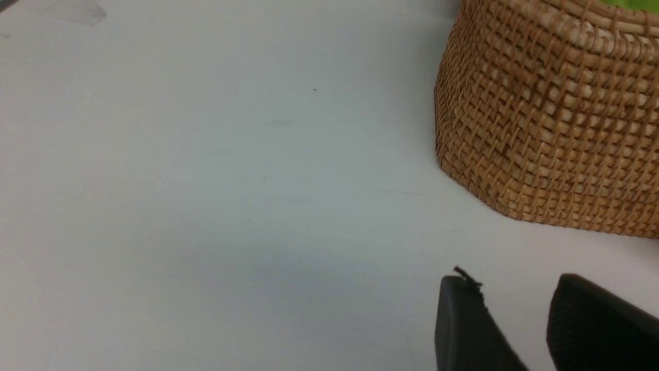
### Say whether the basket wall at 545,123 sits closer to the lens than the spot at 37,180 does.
yep

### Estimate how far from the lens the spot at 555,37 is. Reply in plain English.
Roughly 8.2 inches.

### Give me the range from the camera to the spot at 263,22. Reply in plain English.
Roughly 16.5 inches from the viewpoint.

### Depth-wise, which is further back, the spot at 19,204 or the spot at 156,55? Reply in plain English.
The more distant is the spot at 156,55.

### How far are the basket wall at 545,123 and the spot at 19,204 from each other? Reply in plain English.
Estimated: 10.9 inches.

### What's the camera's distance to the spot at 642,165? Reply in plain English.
The camera is 9.3 inches from the spot at 642,165.

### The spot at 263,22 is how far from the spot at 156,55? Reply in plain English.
Somewhere around 4.1 inches.

